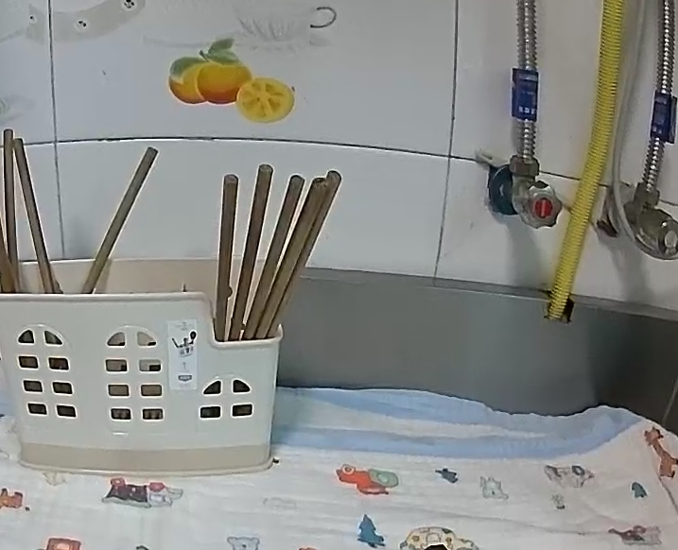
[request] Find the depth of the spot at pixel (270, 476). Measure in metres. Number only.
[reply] 0.401
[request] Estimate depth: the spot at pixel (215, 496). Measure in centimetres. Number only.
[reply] 37.1
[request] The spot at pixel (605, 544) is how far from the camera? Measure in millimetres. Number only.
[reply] 369
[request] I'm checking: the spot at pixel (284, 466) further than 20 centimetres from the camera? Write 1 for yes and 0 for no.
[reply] 1
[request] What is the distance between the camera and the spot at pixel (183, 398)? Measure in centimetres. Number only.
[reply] 36.9
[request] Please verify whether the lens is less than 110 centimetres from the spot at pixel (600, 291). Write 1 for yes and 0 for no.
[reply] 1
